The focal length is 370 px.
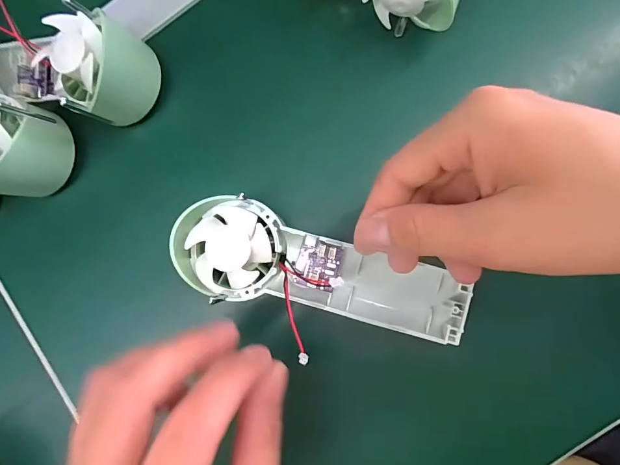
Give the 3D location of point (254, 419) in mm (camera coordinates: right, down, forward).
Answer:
(-24, 81, 159)

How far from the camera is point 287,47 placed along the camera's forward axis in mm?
273

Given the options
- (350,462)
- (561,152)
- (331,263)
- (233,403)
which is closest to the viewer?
(561,152)

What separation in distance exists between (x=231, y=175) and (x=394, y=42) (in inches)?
6.33

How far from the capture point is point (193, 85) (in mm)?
274

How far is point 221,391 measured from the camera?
0.449ft

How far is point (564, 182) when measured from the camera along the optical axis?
4.64 inches

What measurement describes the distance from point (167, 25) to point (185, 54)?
2.0 cm

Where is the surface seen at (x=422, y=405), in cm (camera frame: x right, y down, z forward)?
(8.8, 13.6, 29.0)

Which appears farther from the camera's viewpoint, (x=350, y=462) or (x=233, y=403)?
(x=350, y=462)

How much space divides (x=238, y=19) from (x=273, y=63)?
0.123ft

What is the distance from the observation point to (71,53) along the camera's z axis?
0.757 feet

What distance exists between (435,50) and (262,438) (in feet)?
0.844

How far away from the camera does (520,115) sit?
12.4 cm

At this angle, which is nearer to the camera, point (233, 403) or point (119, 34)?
point (233, 403)

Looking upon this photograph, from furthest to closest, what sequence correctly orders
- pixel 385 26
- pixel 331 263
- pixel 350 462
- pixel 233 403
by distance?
pixel 350 462 > pixel 385 26 > pixel 331 263 > pixel 233 403

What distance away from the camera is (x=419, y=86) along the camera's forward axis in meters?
0.266

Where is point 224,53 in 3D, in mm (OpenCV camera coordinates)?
(-63, -131, 271)

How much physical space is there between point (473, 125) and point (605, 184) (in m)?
0.044

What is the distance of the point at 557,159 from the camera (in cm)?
11.8

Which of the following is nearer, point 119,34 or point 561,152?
point 561,152

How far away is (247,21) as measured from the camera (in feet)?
0.871
